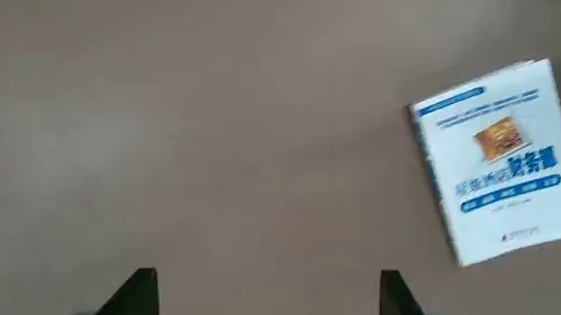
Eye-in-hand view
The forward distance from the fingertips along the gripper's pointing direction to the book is 345 millimeters.
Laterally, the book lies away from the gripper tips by 280 millimeters to the right.
